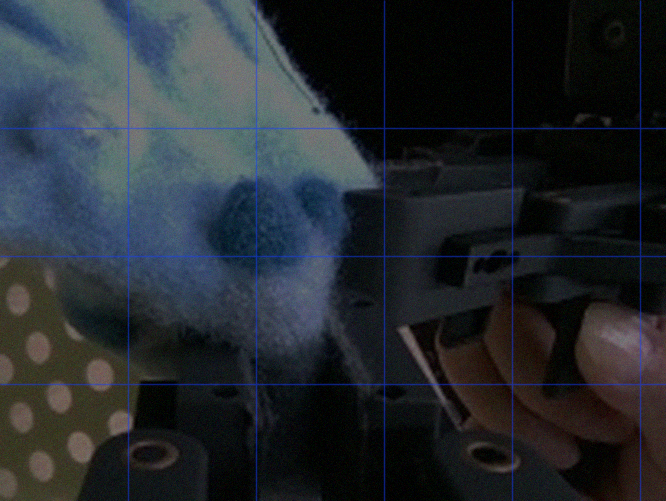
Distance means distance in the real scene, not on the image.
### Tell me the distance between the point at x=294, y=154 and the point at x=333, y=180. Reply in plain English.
About 1.4 centimeters, straight-line.

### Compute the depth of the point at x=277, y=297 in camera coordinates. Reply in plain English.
Maybe 9.1 centimeters.

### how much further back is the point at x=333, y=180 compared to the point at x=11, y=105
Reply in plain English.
3.7 centimeters, approximately.

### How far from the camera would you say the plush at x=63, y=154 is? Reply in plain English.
I'd say 8.0 centimeters.

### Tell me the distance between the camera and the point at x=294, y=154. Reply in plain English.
The camera is 10.4 centimeters from the point at x=294, y=154.

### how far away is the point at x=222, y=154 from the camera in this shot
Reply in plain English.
About 9.5 centimeters from the camera.

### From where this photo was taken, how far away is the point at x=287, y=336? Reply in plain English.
9.1 centimeters from the camera.

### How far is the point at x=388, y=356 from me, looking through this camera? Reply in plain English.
8.4 centimeters or so.

